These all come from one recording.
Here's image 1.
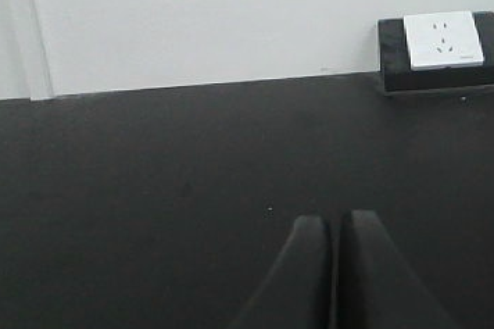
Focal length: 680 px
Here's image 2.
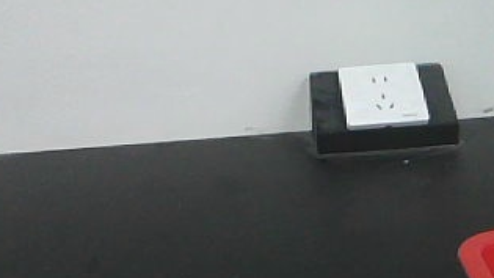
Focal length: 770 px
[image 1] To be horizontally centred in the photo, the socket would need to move left.
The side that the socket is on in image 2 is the right.
